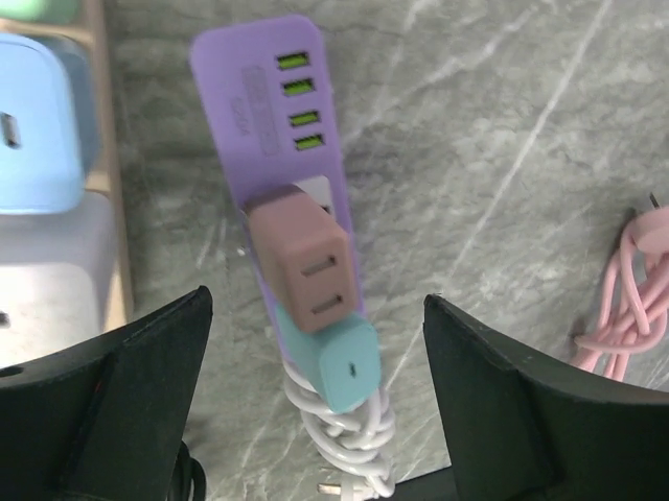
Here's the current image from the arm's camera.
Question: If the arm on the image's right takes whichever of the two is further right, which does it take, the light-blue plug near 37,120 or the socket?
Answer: the socket

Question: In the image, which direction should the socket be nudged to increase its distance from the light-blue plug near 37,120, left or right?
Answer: right

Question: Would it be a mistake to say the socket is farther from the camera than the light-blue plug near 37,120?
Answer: no

